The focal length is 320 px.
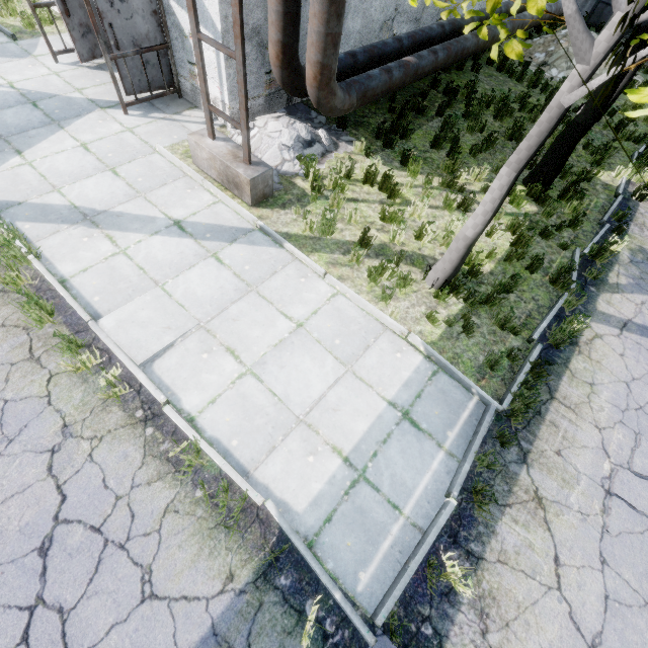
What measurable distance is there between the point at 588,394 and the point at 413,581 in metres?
3.90

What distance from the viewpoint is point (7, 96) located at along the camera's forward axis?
7062mm

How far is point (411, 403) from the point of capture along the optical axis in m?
4.56

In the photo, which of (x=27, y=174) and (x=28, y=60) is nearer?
(x=27, y=174)

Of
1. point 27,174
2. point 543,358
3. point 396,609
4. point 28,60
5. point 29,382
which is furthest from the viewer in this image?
point 28,60

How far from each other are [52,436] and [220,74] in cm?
724

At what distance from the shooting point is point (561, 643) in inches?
133

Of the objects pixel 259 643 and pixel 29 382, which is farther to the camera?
pixel 29 382

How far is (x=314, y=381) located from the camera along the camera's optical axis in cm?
452

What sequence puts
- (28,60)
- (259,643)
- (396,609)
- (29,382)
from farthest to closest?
(28,60)
(29,382)
(396,609)
(259,643)

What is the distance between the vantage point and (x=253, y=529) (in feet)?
11.6

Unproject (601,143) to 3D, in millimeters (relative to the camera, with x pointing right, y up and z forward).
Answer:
(8457, 5500, 9859)

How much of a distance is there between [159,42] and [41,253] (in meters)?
5.65

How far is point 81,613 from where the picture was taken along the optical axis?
119 inches

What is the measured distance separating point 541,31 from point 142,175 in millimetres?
19248

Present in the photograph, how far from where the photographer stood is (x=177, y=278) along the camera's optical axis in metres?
5.14

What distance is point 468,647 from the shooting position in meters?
3.26

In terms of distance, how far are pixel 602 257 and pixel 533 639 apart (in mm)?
6692

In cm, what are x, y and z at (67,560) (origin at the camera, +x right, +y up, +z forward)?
(-253, -233, 320)

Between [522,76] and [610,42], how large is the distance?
11.3m

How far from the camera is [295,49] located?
20.0ft

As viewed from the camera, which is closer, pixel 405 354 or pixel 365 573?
pixel 365 573

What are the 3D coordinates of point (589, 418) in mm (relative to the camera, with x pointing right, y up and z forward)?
(3951, -1407, 4816)
